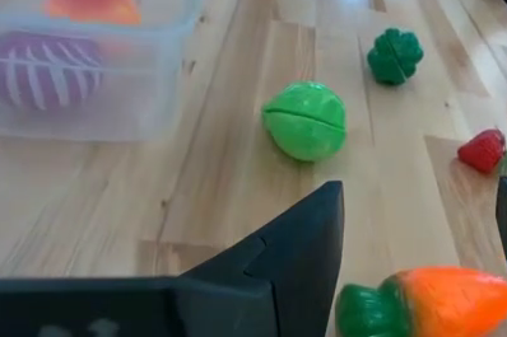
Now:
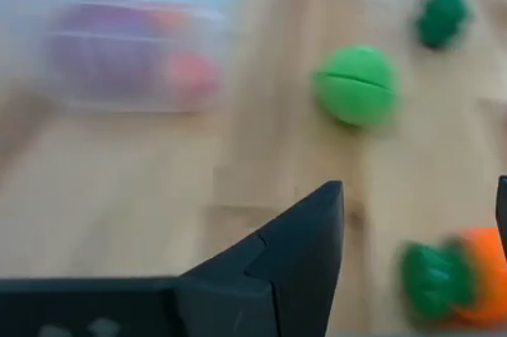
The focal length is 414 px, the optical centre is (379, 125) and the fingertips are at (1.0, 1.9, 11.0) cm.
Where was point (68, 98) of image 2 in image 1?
out of view
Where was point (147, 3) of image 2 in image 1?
[92, 34]
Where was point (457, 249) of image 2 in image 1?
[396, 291]
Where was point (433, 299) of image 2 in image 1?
out of view
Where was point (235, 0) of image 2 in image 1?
[187, 32]
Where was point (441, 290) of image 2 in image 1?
[377, 334]
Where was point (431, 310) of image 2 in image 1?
out of view
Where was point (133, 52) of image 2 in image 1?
[72, 81]
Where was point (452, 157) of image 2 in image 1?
[399, 194]
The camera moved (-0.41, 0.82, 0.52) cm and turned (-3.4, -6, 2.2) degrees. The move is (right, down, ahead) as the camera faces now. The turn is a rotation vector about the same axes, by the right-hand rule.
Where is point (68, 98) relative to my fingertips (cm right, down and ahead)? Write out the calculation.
In image 1: out of view, so can't triangulate
Depth: about 22.8 cm
Right of the camera: about -17.4 cm
Down from the camera: about -1.5 cm
Offset = (right, down, depth) - fingertips = (-17.4, -1.5, 22.8) - (1.0, 1.9, 11.0) = (-18.4, -3.4, 11.8) cm
Between the fingers? no
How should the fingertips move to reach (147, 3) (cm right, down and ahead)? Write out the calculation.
In image 1: (92, 34)
Lens distortion: small
Corrected for the turn = (92, 34) rotated by (3.4, 6, -2.2) degrees = (145, 24)
Disparity in y = 24 - 3 = 21 px
Pixels from centre = 24 - 125 = -101 px
Depth = (focal length * move down - pixels from centre * move ahead) / disparity = (414 * 0.82 - (-101) * 0.52) / 21 = (339.48 - (-52.52)) / 21 = 392 / 21 = 18.7 cm
Right of the camera: about -10.6 cm
Down from the camera: about -5.6 cm
Offset = (right, down, depth) - fingertips = (-10.6, -5.6, 18.7) - (1.0, 1.9, 11.0) = (-11.6, -7.5, 7.7) cm
Between the fingers? no
